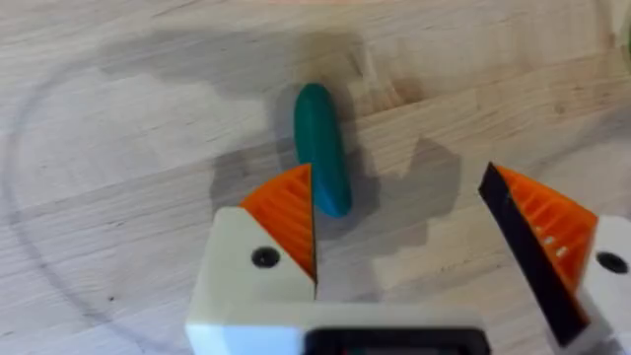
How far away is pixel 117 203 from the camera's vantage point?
0.602 feet

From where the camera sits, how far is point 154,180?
0.611 ft
